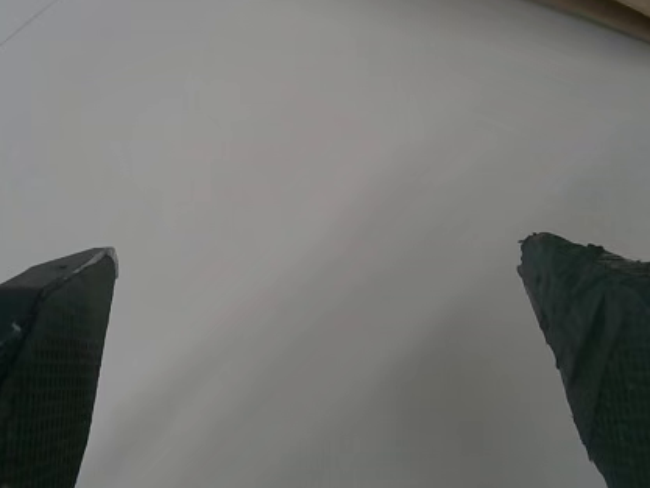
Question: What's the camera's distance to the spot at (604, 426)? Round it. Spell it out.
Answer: Eight centimetres

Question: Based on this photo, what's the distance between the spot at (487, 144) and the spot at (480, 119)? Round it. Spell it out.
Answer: One centimetre

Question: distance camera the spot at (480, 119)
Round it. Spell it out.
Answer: Nineteen centimetres

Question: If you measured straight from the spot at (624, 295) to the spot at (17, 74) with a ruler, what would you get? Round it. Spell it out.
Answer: Twenty-five centimetres

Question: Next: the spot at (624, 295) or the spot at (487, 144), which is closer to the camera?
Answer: The spot at (624, 295)

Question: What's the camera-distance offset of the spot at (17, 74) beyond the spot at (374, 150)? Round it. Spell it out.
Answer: Six centimetres

